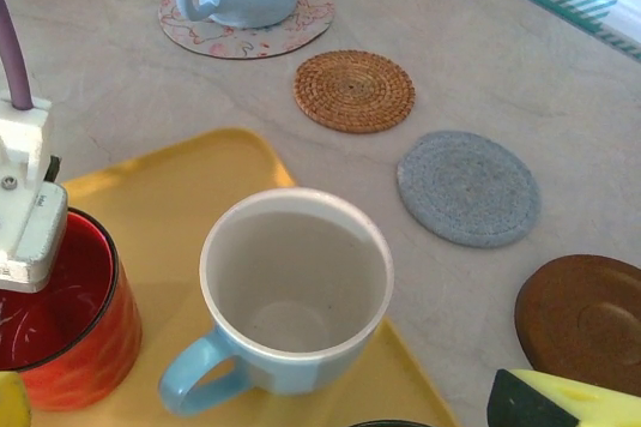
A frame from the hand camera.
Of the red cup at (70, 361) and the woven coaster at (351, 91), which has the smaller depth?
red cup
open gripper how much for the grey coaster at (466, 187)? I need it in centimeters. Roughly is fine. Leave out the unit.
10
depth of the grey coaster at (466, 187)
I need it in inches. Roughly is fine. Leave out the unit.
14
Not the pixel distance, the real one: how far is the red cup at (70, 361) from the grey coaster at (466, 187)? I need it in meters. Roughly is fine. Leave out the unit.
0.29
